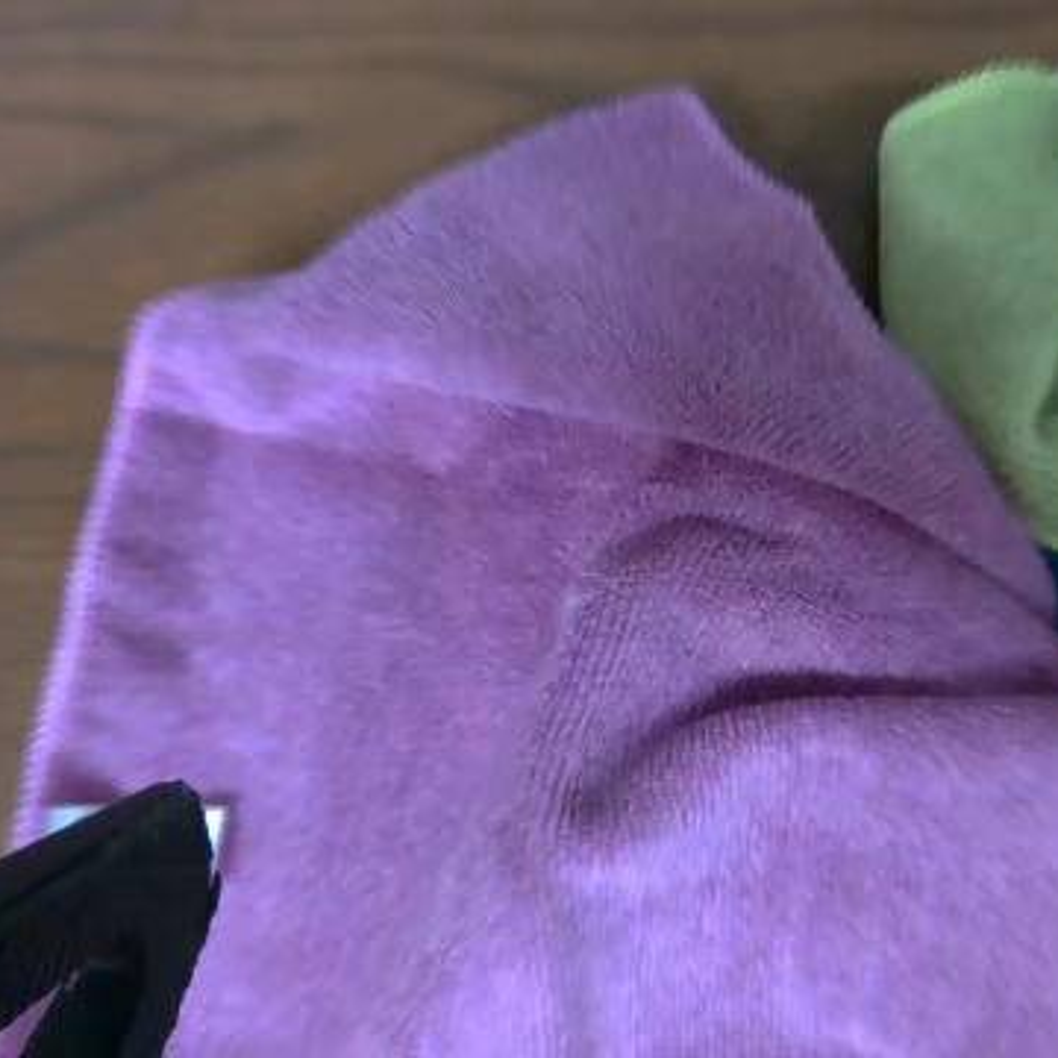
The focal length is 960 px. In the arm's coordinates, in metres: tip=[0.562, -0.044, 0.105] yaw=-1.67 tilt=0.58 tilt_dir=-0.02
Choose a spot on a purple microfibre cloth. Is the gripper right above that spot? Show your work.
Purple microfibre cloth: pixel (562, 603)
Going straight down, the gripper lands at: (692, 777)
Gap right in the image: about -0.029 m
Gap up in the image: about 0.034 m
Image right, in the arm's axes = (cos(yaw), sin(yaw)) = (cos(-1.67), sin(-1.67)) = (-0.099, -0.995)
Image up, in the arm's axes = (-sin(yaw), cos(yaw)) = (0.995, -0.099)
Move = gap right * image right + gap up * image up = -0.029 * (-0.099, -0.995) + 0.034 * (0.995, -0.099) = (0.037, 0.025) m
New position = tip + move = (0.562, -0.044) + (0.037, 0.025) = (0.599, -0.019) m
Distance to move = sqrt(0.037^2 + 0.025^2) = 0.045 m
Lined up (within 0.02 m)? 0.045 >= 0.02, so no
